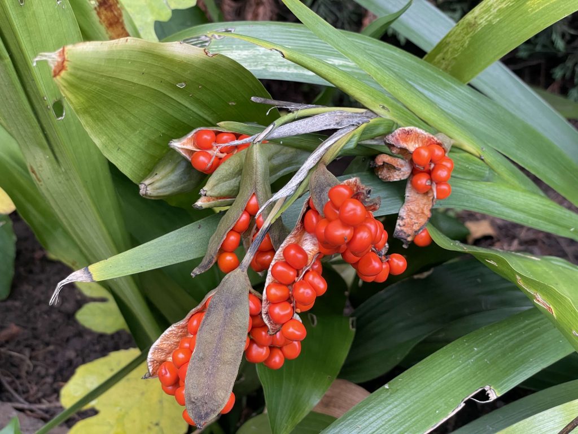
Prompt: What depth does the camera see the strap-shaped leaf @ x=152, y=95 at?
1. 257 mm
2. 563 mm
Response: 1

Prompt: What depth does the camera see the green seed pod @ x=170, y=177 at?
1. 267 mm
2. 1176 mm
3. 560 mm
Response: 1

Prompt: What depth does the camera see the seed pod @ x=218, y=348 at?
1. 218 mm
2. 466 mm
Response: 1

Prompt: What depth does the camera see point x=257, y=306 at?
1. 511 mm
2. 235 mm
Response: 2

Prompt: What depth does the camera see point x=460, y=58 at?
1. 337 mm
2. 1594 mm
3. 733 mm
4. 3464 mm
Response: 1

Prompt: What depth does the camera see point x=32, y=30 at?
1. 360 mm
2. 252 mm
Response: 2

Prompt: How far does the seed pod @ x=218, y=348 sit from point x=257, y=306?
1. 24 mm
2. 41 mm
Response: 1

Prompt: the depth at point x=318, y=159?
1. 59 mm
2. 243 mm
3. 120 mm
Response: 2

